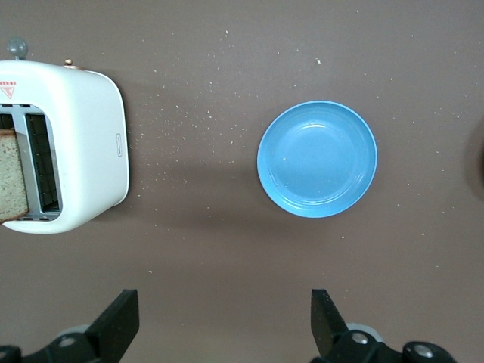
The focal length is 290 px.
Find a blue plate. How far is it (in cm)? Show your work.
Position in the image: (318, 158)
Opposite edges: (274, 202), (359, 116)
Span in pixels = √((359 - 274)² + (202 - 116)²) = 121 px
Real span ≈ 19.9 cm
Depth = focal length × real span / span in pixels = 290 × 19.9 / 121 = 47.7 cm
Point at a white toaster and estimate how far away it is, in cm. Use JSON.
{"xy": [83, 144], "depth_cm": 37.9}
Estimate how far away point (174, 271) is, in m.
0.580
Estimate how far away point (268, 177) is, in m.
0.509
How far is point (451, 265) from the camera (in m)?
0.549
